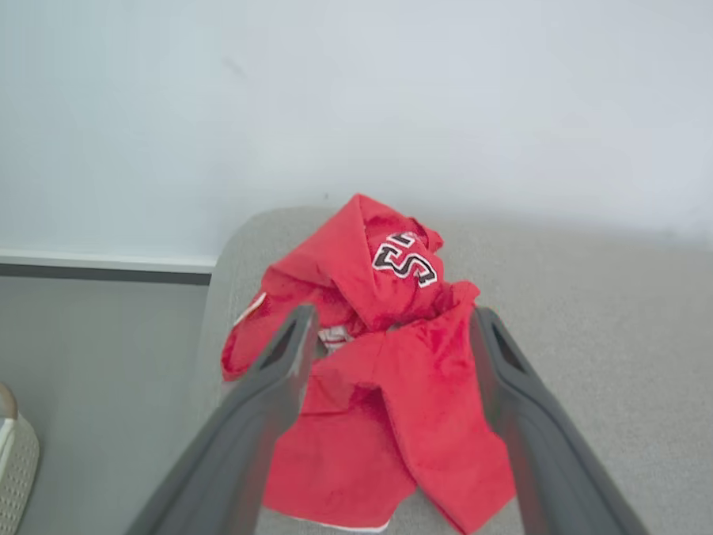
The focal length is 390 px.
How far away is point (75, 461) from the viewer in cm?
56.9

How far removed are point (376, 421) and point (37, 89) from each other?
1.803 feet

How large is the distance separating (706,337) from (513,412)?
0.556 m

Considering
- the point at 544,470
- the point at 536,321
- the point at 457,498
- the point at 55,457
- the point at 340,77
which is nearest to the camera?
the point at 544,470

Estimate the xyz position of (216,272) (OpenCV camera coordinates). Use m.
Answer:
(-0.162, 0.007, 0.469)

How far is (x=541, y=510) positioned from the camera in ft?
0.188

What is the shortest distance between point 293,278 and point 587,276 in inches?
14.83

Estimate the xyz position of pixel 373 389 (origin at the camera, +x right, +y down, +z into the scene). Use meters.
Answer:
(0.012, 0.084, 0.260)

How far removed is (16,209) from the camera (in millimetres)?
624

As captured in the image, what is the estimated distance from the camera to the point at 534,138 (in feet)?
1.879

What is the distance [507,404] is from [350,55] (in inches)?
19.45

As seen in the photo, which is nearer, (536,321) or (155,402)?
(536,321)

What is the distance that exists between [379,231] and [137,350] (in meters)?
0.551

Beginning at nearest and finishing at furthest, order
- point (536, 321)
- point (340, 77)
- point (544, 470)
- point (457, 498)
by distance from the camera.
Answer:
point (544, 470), point (457, 498), point (536, 321), point (340, 77)

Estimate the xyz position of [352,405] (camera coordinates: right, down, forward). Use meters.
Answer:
(-0.003, 0.093, 0.256)

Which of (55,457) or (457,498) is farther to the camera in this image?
(55,457)

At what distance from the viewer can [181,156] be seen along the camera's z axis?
1.884ft

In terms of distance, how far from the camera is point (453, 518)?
0.247 m

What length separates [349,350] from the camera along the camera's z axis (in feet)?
0.844

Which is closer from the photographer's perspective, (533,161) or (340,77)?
(340,77)

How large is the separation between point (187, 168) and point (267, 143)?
0.126 metres

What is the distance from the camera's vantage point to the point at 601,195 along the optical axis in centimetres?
66.3

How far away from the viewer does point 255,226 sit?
479mm
